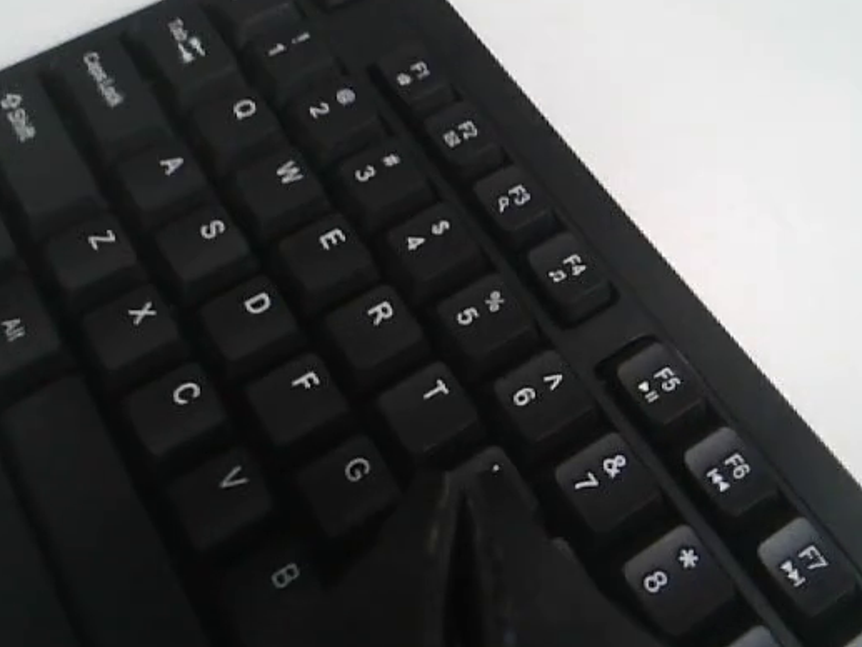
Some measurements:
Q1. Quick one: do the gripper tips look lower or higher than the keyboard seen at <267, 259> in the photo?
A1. lower

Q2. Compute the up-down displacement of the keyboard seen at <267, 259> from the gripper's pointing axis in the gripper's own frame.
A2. 3.3 cm up

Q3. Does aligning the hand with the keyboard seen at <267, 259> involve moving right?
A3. no

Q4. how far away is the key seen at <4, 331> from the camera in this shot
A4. 15.4 cm

